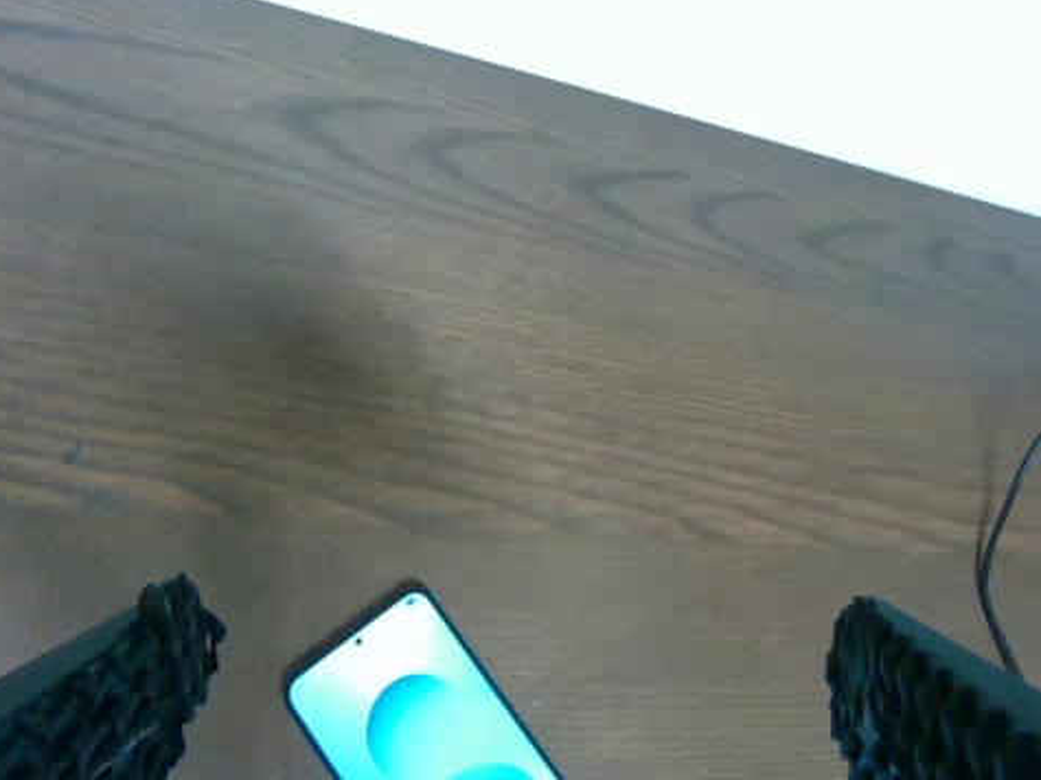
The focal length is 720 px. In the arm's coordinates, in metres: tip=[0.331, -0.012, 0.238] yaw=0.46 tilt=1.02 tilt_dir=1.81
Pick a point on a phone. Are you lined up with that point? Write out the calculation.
Phone: pixel (406, 715)
Where the gripper would land if lowered vertically: (314, 738)
Gap right in the picture ~ 0.037 m
Gap up in the picture ~ 0.010 m
Picture right, in the arm's axes = (cos(yaw), sin(yaw)) = (cos(0.46), sin(0.46)) = (0.896, 0.444)
Picture up, in the arm's axes = (-sin(yaw), cos(yaw)) = (-0.444, 0.896)
Move = gap right * picture right + gap up * picture up = 0.037 * (0.896, 0.444) + 0.010 * (-0.444, 0.896) = (0.029, 0.025) m
Target = tip + move = (0.331, -0.012) + (0.029, 0.025) = (0.360, 0.013) m
Distance to move = sqrt(0.029**2 + 0.025**2) = 0.038 m
Lined up (within 0.02 m)? 0.038 >= 0.02, so no
